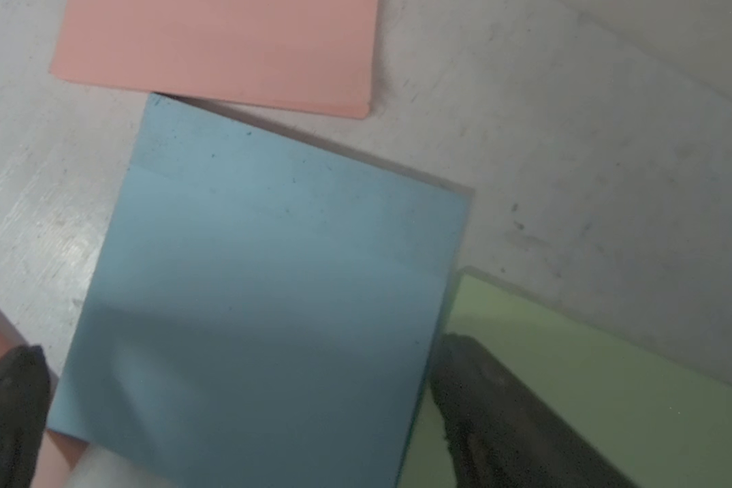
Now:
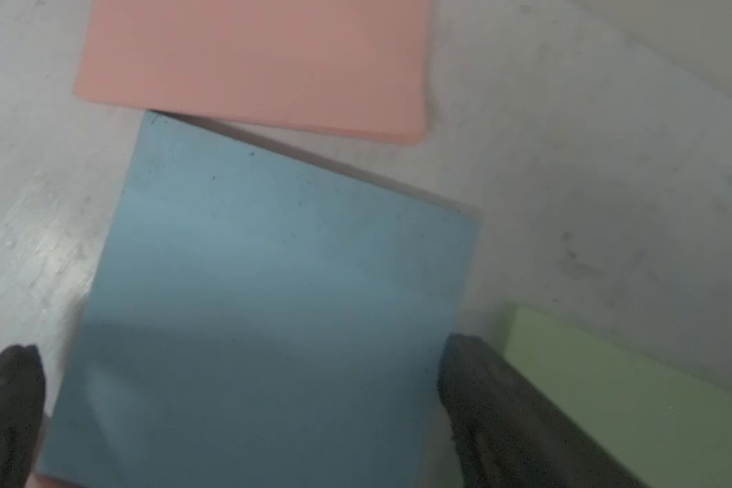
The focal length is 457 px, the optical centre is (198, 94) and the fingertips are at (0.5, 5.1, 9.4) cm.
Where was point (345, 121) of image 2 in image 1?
[299, 96]
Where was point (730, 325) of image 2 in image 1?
[679, 296]
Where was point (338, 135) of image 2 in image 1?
[295, 109]
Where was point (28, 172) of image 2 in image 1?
[12, 145]
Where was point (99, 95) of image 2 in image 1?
[75, 74]
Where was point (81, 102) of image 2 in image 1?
[59, 81]
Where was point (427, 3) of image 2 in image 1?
out of view
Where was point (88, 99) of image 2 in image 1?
[65, 78]
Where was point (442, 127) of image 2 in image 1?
[395, 102]
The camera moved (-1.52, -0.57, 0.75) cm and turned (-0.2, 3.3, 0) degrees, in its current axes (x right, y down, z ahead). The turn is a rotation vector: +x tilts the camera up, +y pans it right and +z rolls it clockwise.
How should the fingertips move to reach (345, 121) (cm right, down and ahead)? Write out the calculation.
Same point in image 1: (299, 96)
Lens distortion: small
Without the rotation = (299, 96) rotated by (0.2, -3.3, 0) degrees = (272, 94)
Shift in x = 272 − 345 = -73 px
Pixels from centre = 272 − 198 = 74 px
Depth = (focal length × move right − pixels from centre × move ahead) ÷ shift = (457 × (-1.52) − 74 × 0.75) ÷ (-73) = (-694.64 − 55.5) ÷ (-73) = -750.14 ÷ (-73) = 10.3 cm
Right of the camera = (x − centre x) × depth ÷ focal length = (345 − 198) × 10.3 ÷ 457 = 3.3 cm
Down from the camera = (y − centre y) × depth ÷ focal length = (121 − 94) × 10.3 ÷ 457 = 0.6 cm
Offset = (right, down, depth) − fingertips = (3.3, 0.6, 10.3) − (0.5, 5.1, 9.4) = (2.8, -4.5, 0.9) cm
If I closed now, would that point be between the fingertips? no
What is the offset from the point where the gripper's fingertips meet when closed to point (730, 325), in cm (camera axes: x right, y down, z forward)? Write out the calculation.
Same point in image 1: (679, 296)
Lens distortion: small
Without the rotation = (679, 296) rotated by (0.2, -3.3, 0) degrees = (626, 283)
Shift in x = 626 − 730 = -104 px
Pixels from centre = 626 − 198 = 428 px
Depth = (focal length × move right − pixels from centre × move ahead) ÷ shift = (457 × (-1.52) − 428 × 0.75) ÷ (-104) = (-694.64 − 321) ÷ (-104) = -1015.64 ÷ (-104) = 9.8 cm
Right of the camera ≈ 11.5 cm
Down from the camera ≈ 4.6 cm
Offset = (right, down, depth) − fingertips = (11.5, 4.6, 9.8) − (0.5, 5.1, 9.4) = (11.0, -0.5, 0.4) cm
If I closed now, would that point be between the fingertips? no
